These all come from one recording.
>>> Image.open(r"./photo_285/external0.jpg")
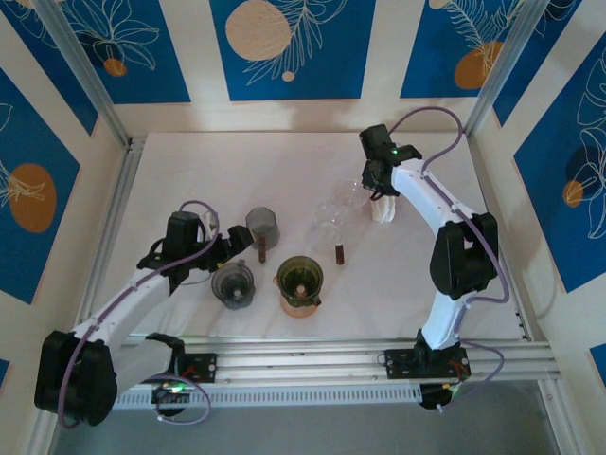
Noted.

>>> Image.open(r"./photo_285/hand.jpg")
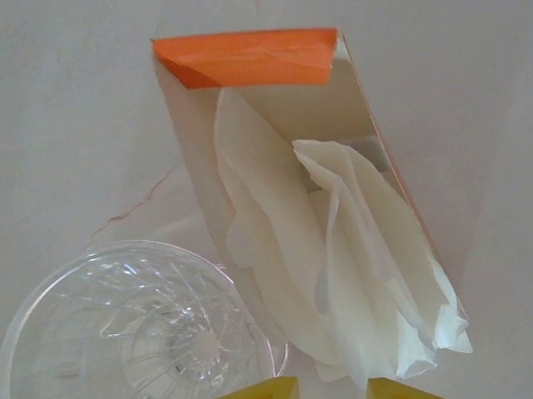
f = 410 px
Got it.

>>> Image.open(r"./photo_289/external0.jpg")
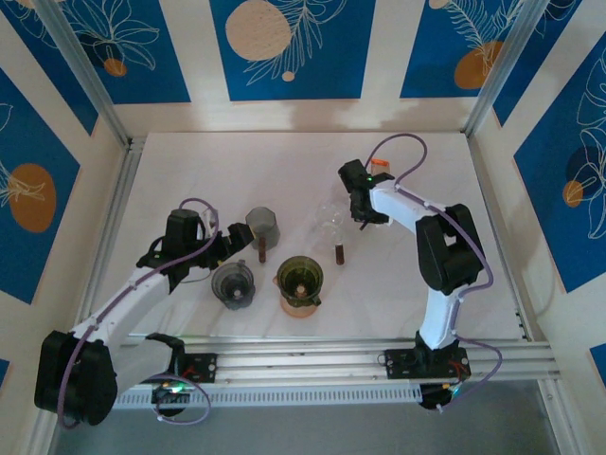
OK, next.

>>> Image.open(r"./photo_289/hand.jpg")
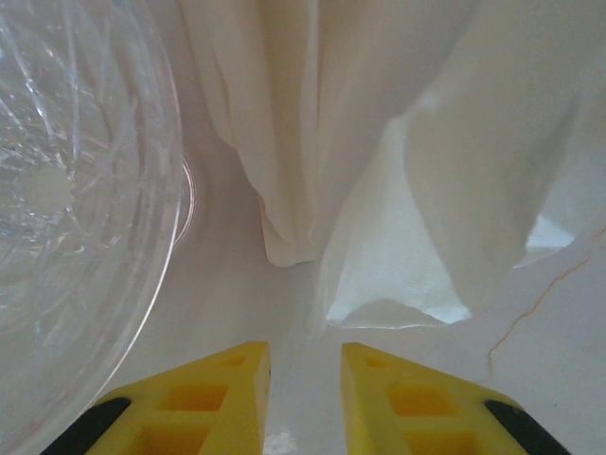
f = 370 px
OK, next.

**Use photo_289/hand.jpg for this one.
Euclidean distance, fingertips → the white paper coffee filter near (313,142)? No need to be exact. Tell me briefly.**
It measures 8 cm.

